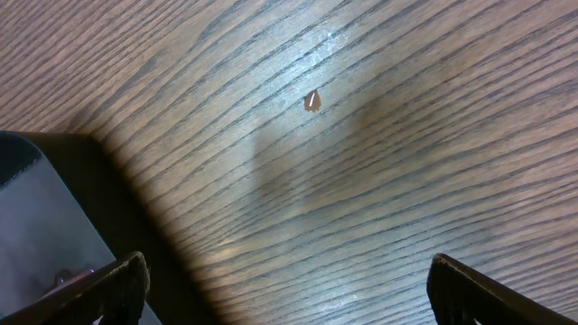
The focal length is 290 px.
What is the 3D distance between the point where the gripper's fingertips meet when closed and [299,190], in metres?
0.078

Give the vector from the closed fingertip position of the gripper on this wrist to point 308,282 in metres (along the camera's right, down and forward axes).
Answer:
(0.014, 0.041, 0.088)

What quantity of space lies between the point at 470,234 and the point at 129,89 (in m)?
0.212

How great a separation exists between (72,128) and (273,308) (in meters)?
0.175

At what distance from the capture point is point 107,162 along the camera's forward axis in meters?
0.185

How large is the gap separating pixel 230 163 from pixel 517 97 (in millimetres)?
152

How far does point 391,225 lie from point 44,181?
22.6 cm

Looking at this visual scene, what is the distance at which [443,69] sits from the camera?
0.143 metres

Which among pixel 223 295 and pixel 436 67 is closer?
pixel 436 67

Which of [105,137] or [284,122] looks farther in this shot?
[105,137]

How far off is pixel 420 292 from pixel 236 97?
0.511 feet

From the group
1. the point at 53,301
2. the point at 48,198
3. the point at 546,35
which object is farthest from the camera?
the point at 48,198

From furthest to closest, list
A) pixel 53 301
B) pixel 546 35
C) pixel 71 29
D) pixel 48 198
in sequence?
1. pixel 48 198
2. pixel 71 29
3. pixel 546 35
4. pixel 53 301

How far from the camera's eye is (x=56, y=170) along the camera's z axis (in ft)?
0.485

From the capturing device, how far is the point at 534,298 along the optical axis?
16.0 cm

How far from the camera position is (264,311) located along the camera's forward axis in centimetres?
19.4

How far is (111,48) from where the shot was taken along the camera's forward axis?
0.559 ft

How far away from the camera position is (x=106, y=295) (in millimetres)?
74

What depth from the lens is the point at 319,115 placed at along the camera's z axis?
6.24 inches

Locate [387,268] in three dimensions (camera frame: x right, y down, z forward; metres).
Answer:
(0.060, 0.063, 0.172)

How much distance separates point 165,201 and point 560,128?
0.219m

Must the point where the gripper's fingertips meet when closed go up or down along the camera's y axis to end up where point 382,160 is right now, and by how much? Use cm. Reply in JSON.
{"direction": "up", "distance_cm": 3.5}

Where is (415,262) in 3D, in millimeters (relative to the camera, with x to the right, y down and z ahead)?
(75, 58, 168)

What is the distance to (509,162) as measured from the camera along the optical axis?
147 mm

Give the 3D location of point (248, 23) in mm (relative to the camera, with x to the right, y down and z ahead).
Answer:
(-20, -73, 154)

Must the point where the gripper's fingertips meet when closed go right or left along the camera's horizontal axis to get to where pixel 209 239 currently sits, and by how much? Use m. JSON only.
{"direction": "left", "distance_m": 0.049}

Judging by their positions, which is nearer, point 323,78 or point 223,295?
point 323,78
